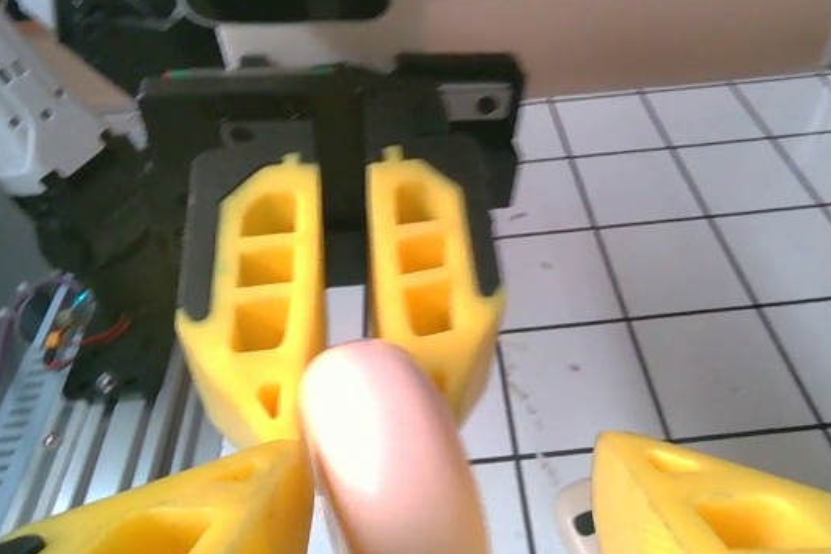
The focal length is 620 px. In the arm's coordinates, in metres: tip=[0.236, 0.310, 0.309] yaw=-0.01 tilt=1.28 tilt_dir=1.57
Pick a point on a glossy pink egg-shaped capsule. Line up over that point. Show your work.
Glossy pink egg-shaped capsule: pixel (390, 477)
Where the gripper would land: (448, 469)
Gap right in the image ≈ -0.007 m
Gap up in the image ≈ -0.007 m
Image right, in the arm's axes = (cos(yaw), sin(yaw)) = (cos(-0.01), sin(-0.01)) = (1.000, -0.010)
Image up, in the arm's axes = (-sin(yaw), cos(yaw)) = (0.010, 1.000)
Move = gap right × image right + gap up × image up = -0.007 × (1.000, -0.010) + (-0.007) × (0.010, 1.000) = (-0.007, -0.007) m
Goal = tip + move = (0.236, 0.310) + (-0.007, -0.007) = (0.229, 0.303) m
Length of the move = √((-0.007)² + (-0.007)²) = 0.010 m
Lined up already (within 0.02 m)? 0.010 < 0.02, so yes
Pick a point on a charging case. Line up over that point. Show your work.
Charging case: pixel (577, 524)
Where the gripper would land: (448, 469)
Gap right in the image ≈ 0.069 m
Gap up in the image ≈ 0.099 m (measured in the arm's xy plane; from this camera angle, the point appears below the landing spot)
Image right, in the arm's axes = (cos(yaw), sin(yaw)) = (cos(-0.01), sin(-0.01)) = (1.000, -0.010)
Image up, in the arm's axes = (-sin(yaw), cos(yaw)) = (0.010, 1.000)
Move = gap right × image right + gap up × image up = 0.069 × (1.000, -0.010) + 0.099 × (0.010, 1.000) = (0.070, 0.098) m
Goal = tip + move = (0.236, 0.310) + (0.070, 0.098) = (0.306, 0.408) m
Length of the move = √(0.070² + 0.098²) = 0.120 m
Lined up already (within 0.02 m)? 0.120 ≥ 0.02, so no
